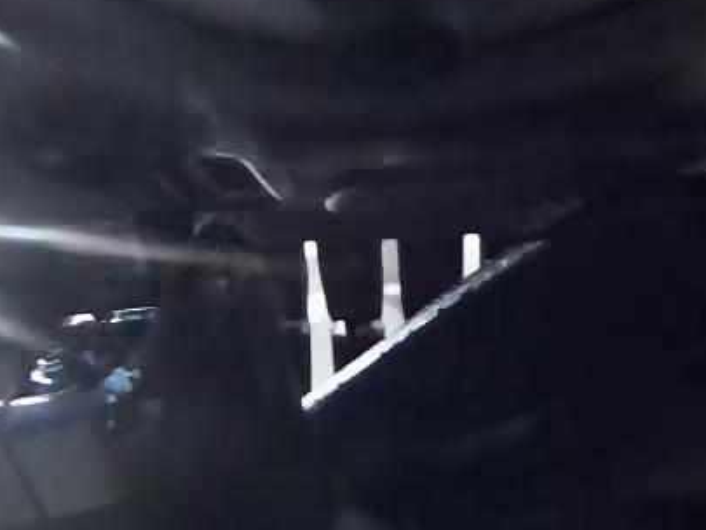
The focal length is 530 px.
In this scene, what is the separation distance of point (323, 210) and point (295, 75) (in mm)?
19

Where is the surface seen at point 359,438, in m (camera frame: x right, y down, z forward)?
(0.001, 0.018, 0.055)

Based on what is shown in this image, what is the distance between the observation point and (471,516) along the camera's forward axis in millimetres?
50

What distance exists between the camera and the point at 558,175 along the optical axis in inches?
2.37

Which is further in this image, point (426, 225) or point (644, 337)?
point (426, 225)

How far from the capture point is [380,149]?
0.06m

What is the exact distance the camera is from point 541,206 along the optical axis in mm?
62

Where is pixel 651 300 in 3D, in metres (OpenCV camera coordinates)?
(0.027, 0.003, 0.049)

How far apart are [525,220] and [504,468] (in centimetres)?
2.8

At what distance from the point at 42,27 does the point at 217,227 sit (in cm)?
2.9

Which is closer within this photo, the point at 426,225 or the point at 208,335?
the point at 208,335

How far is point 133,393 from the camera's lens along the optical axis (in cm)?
4.1

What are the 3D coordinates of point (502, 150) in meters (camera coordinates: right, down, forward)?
(0.017, -0.013, 0.061)

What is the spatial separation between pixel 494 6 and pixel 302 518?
0.06m

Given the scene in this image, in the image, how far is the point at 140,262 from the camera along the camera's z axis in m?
0.05

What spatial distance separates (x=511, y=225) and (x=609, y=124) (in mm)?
14

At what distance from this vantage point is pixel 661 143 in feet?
0.20

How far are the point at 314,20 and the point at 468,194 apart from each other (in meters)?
0.03

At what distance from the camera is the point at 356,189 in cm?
6.7

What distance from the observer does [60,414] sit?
0.04m
